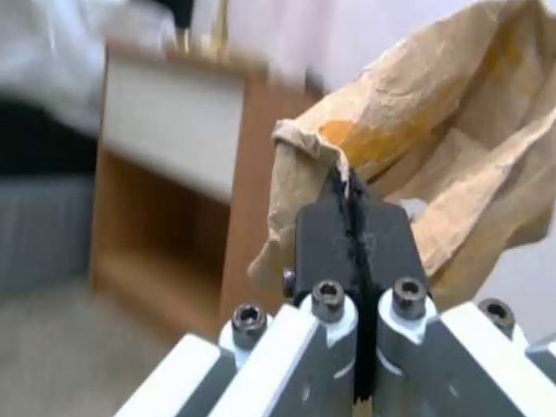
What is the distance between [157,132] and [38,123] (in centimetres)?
29.1

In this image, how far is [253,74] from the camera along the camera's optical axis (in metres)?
0.663

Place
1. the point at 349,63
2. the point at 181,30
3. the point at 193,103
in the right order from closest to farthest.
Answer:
1. the point at 193,103
2. the point at 349,63
3. the point at 181,30

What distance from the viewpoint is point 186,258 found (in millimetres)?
1032

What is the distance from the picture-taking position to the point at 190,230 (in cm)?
112.7

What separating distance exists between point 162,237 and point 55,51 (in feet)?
1.361

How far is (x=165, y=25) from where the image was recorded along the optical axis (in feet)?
3.634

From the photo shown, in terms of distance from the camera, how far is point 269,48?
1042 millimetres

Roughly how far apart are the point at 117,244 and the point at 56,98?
0.275 meters

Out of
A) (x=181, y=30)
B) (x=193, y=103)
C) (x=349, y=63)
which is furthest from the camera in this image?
(x=181, y=30)

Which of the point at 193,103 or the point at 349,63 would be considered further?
the point at 349,63

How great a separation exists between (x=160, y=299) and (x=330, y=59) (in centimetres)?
56.7

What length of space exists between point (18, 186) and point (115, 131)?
0.683 feet

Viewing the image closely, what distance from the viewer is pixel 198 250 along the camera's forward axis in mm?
1087

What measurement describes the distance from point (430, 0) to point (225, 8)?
1.448ft

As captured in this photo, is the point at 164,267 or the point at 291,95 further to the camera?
the point at 164,267

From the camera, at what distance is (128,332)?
831mm

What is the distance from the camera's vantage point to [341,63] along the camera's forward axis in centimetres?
92.7

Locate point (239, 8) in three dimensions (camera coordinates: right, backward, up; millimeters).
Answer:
(-104, -1090, 418)

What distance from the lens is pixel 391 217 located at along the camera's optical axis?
0.398 feet

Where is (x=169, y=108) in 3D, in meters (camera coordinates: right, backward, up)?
(-0.204, -0.757, 0.143)

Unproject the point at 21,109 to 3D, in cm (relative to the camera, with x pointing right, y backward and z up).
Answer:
(-52.3, -83.7, 15.3)

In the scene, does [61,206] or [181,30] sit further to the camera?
[181,30]
